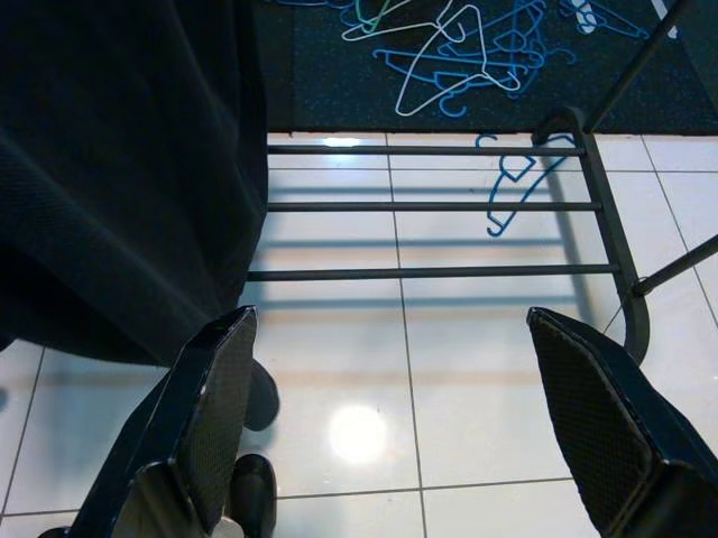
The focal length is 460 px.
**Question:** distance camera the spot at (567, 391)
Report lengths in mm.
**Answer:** It's about 94 mm away.

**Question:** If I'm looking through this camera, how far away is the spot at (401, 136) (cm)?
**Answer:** About 94.8 cm from the camera.

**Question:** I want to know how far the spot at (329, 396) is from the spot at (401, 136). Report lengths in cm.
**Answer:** That's roughly 54.6 cm.

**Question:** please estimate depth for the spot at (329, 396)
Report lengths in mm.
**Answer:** Looks like 711 mm.

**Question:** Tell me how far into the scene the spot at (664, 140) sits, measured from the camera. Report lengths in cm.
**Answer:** Approximately 99.6 cm.

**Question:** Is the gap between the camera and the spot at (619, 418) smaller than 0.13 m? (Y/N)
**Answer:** Y

